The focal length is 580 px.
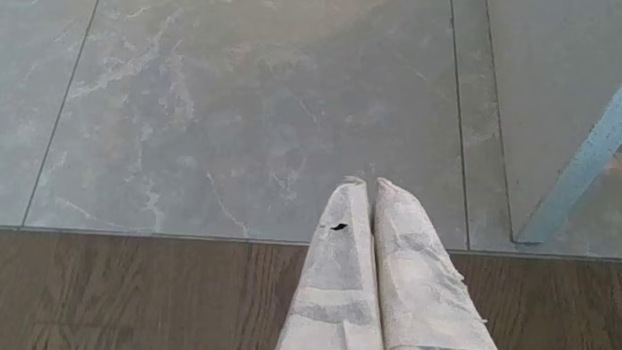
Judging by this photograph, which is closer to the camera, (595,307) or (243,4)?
(595,307)

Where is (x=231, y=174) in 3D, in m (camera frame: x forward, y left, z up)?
(0.853, 0.119, -0.001)

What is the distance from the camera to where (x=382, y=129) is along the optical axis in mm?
899

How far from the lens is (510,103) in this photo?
85.6 cm

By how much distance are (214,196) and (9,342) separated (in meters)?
0.327

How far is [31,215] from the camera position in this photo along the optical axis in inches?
31.93

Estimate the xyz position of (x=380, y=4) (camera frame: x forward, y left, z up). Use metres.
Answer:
(1.048, -0.121, 0.298)

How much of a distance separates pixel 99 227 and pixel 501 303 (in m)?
0.558

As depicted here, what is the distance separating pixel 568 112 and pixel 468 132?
263 mm

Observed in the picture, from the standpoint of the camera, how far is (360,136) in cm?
89.1

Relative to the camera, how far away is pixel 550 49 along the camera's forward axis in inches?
27.87

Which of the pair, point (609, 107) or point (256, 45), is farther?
point (256, 45)

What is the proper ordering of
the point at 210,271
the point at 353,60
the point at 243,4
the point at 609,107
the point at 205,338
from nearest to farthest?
the point at 609,107, the point at 205,338, the point at 210,271, the point at 353,60, the point at 243,4

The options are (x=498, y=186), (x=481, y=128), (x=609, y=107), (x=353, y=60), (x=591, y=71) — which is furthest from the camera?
(x=353, y=60)

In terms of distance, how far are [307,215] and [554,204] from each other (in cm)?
32.5

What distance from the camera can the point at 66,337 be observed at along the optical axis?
71.4cm

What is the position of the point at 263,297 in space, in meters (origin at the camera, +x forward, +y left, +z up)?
(0.747, 0.064, -0.162)

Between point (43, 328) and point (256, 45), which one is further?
point (256, 45)

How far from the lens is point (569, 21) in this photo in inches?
25.90

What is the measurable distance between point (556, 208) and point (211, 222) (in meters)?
0.455

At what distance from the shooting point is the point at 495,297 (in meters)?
0.748

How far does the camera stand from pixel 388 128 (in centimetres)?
90.1

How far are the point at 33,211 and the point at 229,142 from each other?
29.8cm
